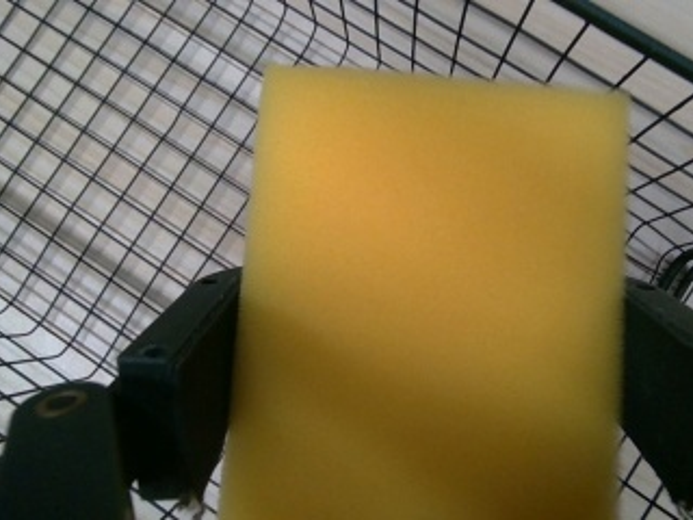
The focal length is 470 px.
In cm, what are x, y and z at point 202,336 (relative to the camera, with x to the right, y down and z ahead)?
(-2.1, 1.2, 7.2)

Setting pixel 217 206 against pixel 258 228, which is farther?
pixel 217 206

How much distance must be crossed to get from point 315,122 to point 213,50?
0.369ft

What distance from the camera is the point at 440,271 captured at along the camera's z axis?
0.264 ft

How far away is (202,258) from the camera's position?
0.547ft

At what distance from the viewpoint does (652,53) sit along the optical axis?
0.090 metres

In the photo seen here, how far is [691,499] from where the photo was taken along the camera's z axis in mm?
65

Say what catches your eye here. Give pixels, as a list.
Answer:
- sponge (434,293)

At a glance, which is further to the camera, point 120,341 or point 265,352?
point 120,341

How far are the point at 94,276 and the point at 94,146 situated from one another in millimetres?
47

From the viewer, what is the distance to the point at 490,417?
0.256 ft

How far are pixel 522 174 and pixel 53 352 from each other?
6.56 inches

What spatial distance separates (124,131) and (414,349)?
0.145 m

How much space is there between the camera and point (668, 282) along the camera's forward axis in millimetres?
152

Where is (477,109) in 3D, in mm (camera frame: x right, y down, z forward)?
(23, -27, 82)

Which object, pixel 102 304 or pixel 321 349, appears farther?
pixel 102 304

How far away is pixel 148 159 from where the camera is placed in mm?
172

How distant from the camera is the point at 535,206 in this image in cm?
8.1
